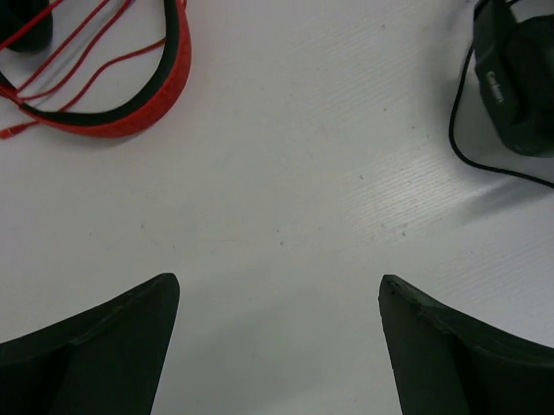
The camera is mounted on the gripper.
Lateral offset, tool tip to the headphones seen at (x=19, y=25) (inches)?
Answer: Something like 8.2 inches left.
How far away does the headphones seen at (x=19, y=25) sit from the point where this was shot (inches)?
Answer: Its depth is about 11.8 inches.
